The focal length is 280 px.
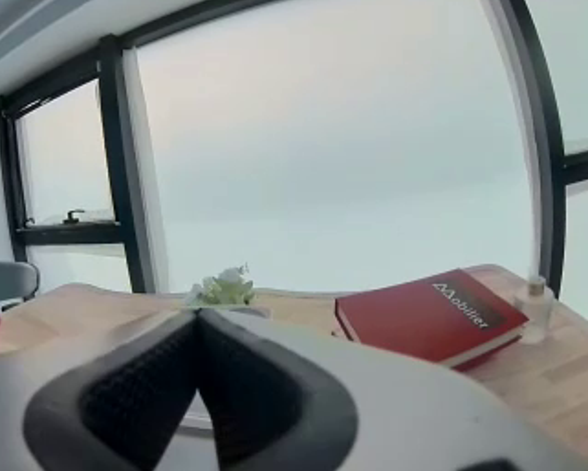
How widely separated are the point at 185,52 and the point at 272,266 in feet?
3.063

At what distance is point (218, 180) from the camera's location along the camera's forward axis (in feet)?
3.352

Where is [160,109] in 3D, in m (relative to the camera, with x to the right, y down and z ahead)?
(-0.528, -0.514, 0.954)

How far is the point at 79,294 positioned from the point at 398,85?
4.286 ft

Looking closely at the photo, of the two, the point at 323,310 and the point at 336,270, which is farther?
the point at 336,270

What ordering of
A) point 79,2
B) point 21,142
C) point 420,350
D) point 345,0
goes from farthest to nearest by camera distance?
1. point 21,142
2. point 345,0
3. point 79,2
4. point 420,350

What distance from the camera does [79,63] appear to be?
0.832 m

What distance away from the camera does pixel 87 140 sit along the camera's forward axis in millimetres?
975

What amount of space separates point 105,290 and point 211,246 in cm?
44.6

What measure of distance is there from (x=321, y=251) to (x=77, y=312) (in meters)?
0.834

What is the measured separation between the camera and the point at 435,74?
904mm

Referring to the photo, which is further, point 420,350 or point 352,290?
point 352,290

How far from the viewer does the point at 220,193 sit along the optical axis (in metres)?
1.033

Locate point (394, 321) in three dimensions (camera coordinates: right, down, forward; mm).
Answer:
(147, 124, 415)

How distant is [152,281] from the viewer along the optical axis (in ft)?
3.541

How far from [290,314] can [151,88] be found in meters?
1.011

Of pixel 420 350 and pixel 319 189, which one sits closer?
pixel 420 350

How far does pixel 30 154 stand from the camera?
1.013m

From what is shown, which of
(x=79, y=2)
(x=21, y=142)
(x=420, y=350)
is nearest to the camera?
(x=420, y=350)

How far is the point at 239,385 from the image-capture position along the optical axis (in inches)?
3.58

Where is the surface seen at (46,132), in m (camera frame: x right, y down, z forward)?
(-1.249, -0.496, 0.972)

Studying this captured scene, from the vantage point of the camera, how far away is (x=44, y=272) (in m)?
1.164

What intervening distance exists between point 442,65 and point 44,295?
160.5cm
